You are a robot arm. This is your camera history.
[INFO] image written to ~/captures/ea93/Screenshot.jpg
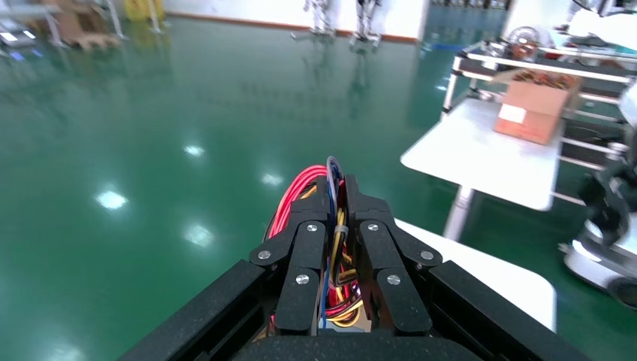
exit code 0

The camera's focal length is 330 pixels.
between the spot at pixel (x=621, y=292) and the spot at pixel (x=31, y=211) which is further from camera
spot at pixel (x=31, y=211)
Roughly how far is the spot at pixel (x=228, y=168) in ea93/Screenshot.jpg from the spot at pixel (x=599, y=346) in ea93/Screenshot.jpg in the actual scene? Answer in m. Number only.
2.33
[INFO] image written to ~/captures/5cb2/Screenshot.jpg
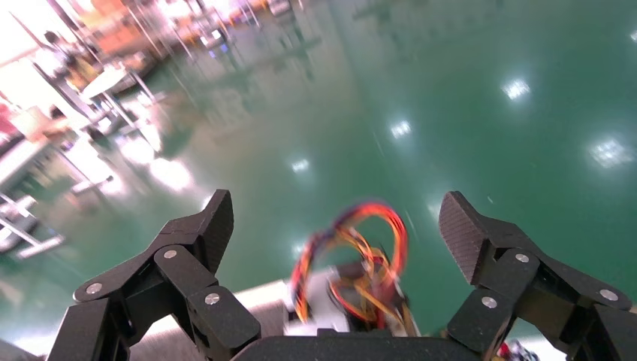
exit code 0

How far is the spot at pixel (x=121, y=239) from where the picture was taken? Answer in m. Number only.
2.65
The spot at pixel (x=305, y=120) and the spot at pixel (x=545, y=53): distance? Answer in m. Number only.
1.75
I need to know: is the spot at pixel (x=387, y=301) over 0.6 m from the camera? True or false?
False
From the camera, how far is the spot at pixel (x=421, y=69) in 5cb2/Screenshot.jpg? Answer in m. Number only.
2.55
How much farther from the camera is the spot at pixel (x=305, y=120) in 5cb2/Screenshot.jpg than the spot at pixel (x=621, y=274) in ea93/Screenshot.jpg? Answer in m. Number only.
1.24
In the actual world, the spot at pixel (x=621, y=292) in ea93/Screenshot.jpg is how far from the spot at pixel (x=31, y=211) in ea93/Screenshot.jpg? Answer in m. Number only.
3.20
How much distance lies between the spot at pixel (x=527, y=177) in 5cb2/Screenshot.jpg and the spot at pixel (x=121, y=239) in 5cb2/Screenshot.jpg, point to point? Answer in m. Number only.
2.87
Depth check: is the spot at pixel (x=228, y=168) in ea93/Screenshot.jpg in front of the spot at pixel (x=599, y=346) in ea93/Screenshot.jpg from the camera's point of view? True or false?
False
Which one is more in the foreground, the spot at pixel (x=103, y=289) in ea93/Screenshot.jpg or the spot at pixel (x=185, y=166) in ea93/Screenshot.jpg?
spot at pixel (x=103, y=289) in ea93/Screenshot.jpg
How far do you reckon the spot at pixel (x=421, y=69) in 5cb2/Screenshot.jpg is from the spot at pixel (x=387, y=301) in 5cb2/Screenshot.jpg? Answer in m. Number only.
2.55
